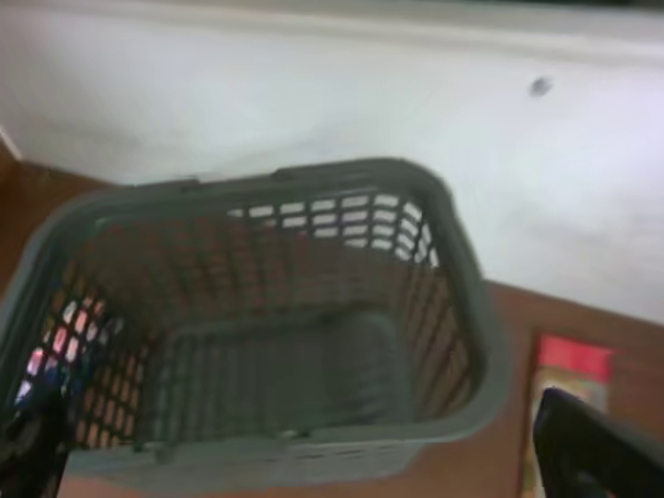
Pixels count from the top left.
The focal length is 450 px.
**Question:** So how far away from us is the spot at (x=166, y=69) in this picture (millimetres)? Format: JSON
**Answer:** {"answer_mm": 652}

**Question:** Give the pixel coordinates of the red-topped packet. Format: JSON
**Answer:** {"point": [574, 367]}

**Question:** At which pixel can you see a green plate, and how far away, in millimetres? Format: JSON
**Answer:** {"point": null, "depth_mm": null}

